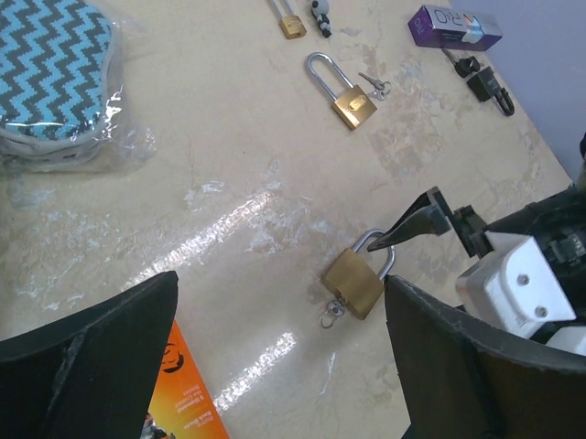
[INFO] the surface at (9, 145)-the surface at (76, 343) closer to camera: The surface at (76, 343).
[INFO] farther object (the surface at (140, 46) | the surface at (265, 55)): The surface at (265, 55).
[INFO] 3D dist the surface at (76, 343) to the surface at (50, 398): 12 millimeters.
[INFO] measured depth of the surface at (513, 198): 595 millimeters.
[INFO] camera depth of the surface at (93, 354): 87 millimeters.
